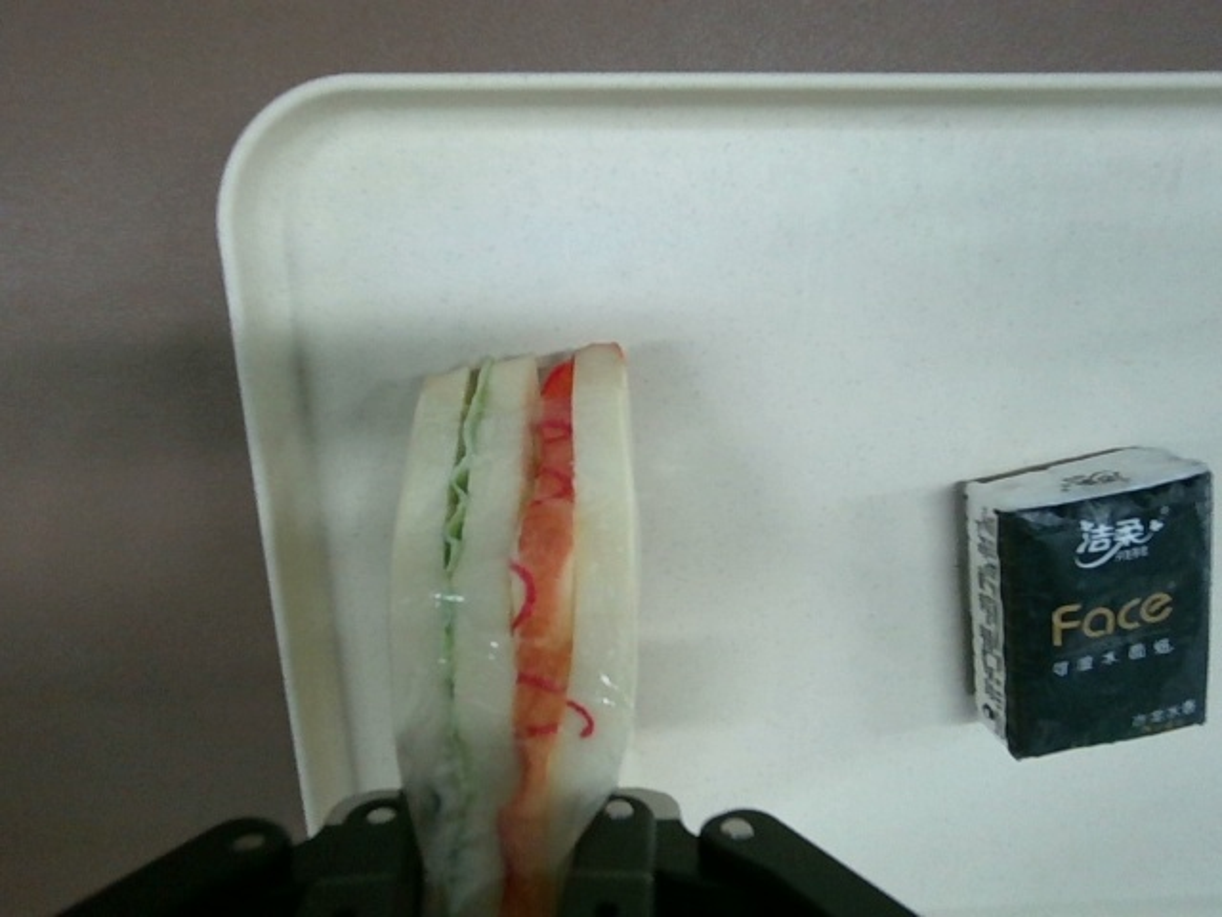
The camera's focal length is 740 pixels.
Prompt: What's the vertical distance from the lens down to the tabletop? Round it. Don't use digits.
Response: nineteen centimetres

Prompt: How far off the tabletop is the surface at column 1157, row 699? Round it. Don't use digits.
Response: three centimetres

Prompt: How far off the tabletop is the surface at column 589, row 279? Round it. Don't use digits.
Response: zero centimetres

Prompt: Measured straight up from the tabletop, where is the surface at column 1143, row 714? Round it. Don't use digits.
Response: three centimetres

